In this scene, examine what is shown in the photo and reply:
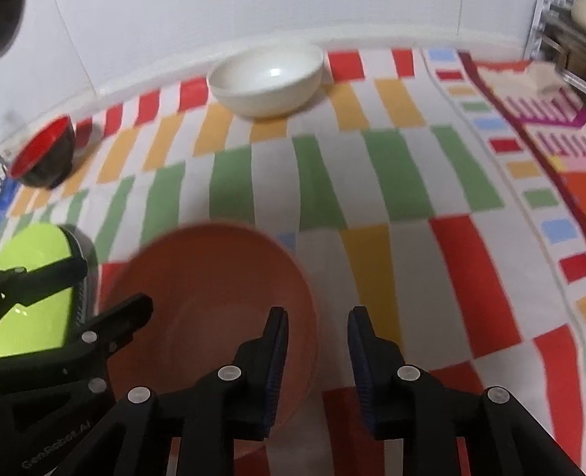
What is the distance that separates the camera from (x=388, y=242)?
0.619ft

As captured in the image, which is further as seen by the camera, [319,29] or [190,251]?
[319,29]

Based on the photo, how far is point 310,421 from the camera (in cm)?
13.4

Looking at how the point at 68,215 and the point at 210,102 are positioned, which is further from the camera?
the point at 210,102

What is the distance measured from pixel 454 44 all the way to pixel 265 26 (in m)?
0.251

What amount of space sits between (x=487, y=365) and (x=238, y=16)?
0.419m

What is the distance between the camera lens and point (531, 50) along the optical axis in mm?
278

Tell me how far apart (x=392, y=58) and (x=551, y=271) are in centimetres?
29.4

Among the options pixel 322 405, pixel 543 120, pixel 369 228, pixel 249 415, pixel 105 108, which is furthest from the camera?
pixel 105 108

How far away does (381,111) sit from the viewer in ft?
0.887

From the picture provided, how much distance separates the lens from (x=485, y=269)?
0.547 feet

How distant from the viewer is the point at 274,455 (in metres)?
0.126

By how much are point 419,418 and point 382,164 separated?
204 millimetres

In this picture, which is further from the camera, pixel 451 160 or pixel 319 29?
pixel 319 29

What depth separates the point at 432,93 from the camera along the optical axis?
28.4 centimetres

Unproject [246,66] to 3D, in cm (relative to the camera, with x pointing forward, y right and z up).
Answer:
(29.9, -5.5, 19.0)

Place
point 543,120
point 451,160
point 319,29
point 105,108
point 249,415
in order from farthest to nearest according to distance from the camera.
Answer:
point 105,108 > point 319,29 > point 543,120 > point 451,160 > point 249,415

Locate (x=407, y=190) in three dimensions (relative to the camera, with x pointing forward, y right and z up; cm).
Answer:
(21.1, 8.4, 3.5)

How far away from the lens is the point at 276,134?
0.267m

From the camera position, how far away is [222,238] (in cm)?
15.8

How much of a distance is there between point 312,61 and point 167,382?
11.98 inches

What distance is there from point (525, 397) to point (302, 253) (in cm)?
16.6

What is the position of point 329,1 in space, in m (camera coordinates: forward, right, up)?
(0.285, 0.037, 0.286)
